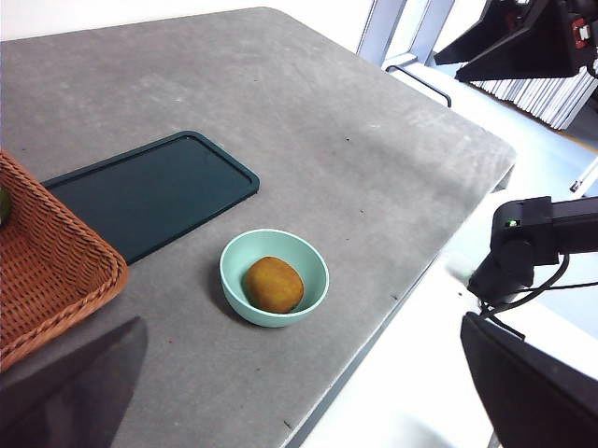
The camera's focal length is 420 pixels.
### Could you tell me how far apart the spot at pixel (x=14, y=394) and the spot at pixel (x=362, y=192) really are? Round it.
64 cm

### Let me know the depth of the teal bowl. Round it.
49 cm

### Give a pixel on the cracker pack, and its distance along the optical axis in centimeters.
not in view

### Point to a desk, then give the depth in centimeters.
(x=373, y=169), 75 cm

